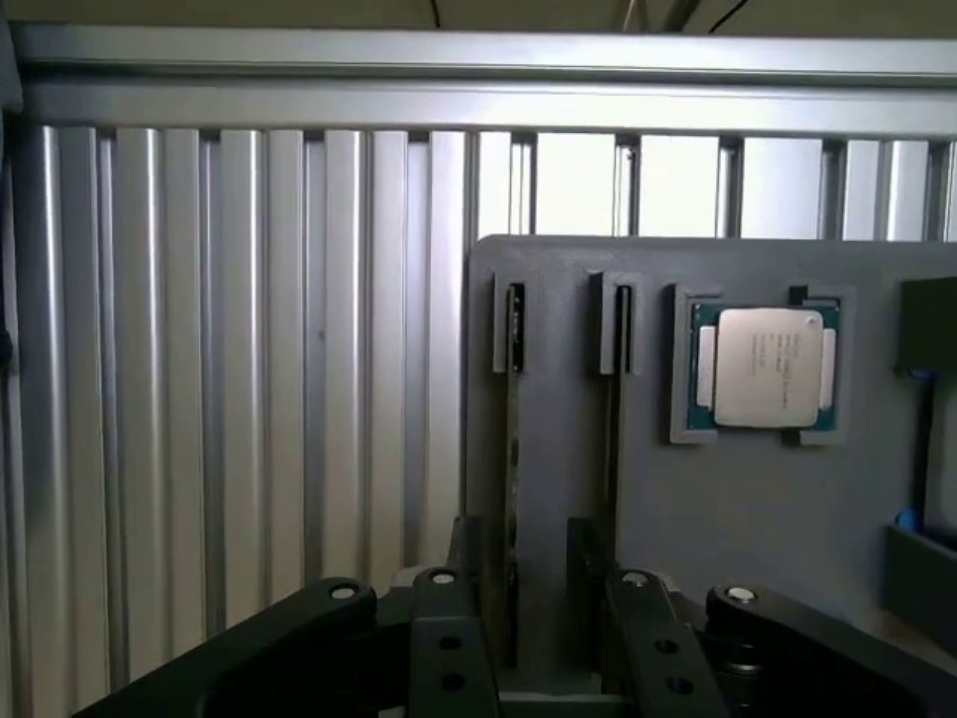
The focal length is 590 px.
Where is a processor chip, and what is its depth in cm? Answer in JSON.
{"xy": [769, 352], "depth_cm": 20.6}
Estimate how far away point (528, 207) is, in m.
0.23
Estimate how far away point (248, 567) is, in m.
0.23
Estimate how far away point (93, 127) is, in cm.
22.6
